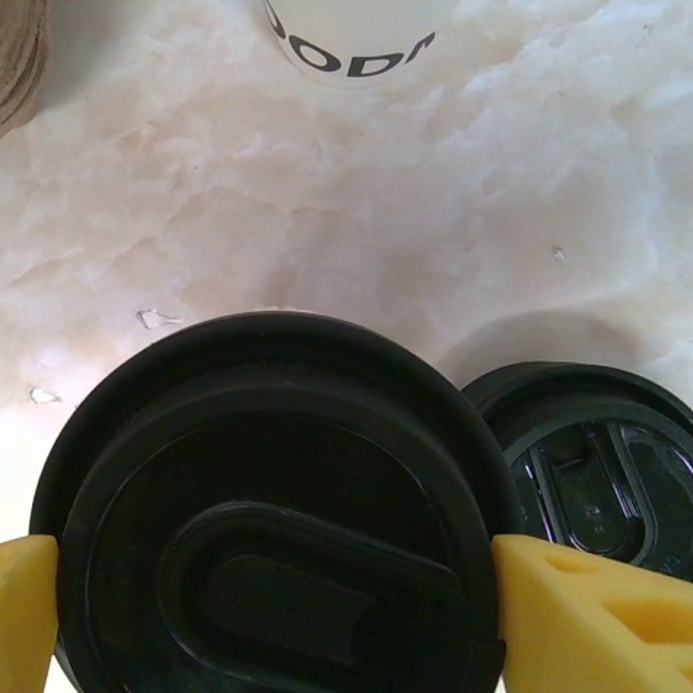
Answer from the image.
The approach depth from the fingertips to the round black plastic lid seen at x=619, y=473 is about seven centimetres.
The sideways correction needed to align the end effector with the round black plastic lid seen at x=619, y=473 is ten centimetres to the right.
